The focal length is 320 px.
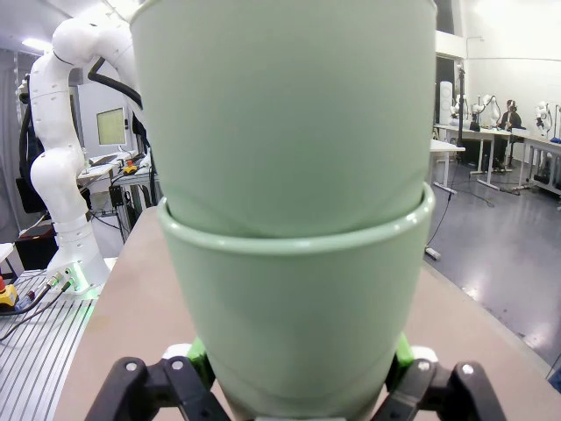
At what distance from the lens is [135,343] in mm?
422

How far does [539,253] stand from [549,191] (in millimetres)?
2043

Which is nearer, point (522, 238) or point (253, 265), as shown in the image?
point (253, 265)

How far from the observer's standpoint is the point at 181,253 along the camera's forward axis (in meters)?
0.07

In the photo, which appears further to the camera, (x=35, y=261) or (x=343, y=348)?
(x=35, y=261)

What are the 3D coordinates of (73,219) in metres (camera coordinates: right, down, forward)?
(-0.551, -0.003, 0.756)

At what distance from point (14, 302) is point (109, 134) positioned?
88.35 inches

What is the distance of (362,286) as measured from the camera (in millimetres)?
67

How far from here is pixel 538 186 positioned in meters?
3.15

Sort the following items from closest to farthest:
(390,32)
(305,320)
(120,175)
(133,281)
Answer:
(390,32), (305,320), (133,281), (120,175)

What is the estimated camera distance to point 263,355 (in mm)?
77

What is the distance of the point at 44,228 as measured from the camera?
2316 millimetres

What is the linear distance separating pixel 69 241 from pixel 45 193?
6.25 inches

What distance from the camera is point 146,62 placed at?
0.06 metres

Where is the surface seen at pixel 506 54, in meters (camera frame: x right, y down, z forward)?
(3.415, -2.443, 3.325)

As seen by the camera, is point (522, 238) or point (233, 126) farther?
point (522, 238)

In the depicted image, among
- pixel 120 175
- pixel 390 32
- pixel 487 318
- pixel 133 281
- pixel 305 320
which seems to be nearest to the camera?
pixel 390 32

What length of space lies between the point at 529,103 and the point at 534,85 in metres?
0.29

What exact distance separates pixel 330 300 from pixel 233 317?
0.02 meters

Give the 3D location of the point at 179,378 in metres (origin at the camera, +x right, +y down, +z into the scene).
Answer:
(-0.029, 0.048, 0.086)

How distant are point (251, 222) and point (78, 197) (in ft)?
2.90

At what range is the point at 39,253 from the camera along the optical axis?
83.96 inches

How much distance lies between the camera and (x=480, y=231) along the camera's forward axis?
91.48 inches
